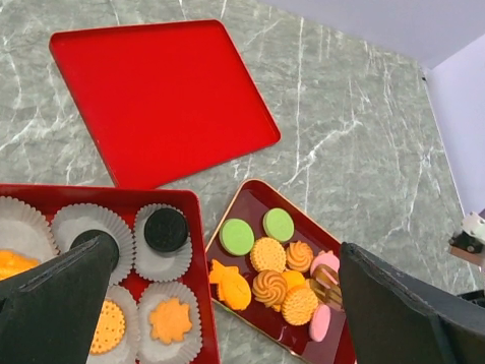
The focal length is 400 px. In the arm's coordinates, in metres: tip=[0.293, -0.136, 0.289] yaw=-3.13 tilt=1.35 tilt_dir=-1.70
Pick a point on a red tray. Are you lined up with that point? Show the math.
Red tray: pixel (48, 198)
Where the gripper would land, going straight down: (79, 325)
Offset right in the image ≈ -0.051 m
Offset up in the image ≈ 0.102 m
Image right, in the arm's axes = (cos(yaw), sin(yaw)) = (cos(-3.13), sin(-3.13)) = (-1.000, -0.012)
Image up, in the arm's axes = (-sin(yaw), cos(yaw)) = (0.012, -1.000)
Move = offset right · image right + offset up · image up = -0.051 · (-1.000, -0.012) + 0.102 · (0.012, -1.000) = (0.052, -0.101) m
Goal = tip + move = (0.293, -0.136) + (0.052, -0.101) = (0.345, -0.237) m
Distance to move = √(0.052² + (-0.101)²) = 0.114 m
Lined up (within 0.02 m)? 0.114 ≥ 0.02, so no
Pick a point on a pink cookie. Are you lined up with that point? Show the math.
Pink cookie: pixel (320, 320)
Where the gripper would land, going straight down: (79, 325)
Offset right in the image ≈ 0.271 m
Offset up in the image ≈ 0.025 m
Image right, in the arm's axes = (cos(yaw), sin(yaw)) = (cos(-3.13), sin(-3.13)) = (-1.000, -0.012)
Image up, in the arm's axes = (-sin(yaw), cos(yaw)) = (0.012, -1.000)
Move = offset right · image right + offset up · image up = 0.271 · (-1.000, -0.012) + 0.025 · (0.012, -1.000) = (-0.271, -0.028) m
Goal = tip + move = (0.293, -0.136) + (-0.271, -0.028) = (0.022, -0.164) m
Distance to move = √((-0.271)² + (-0.028)²) = 0.272 m
Lined up (within 0.02 m)? 0.272 ≥ 0.02, so no
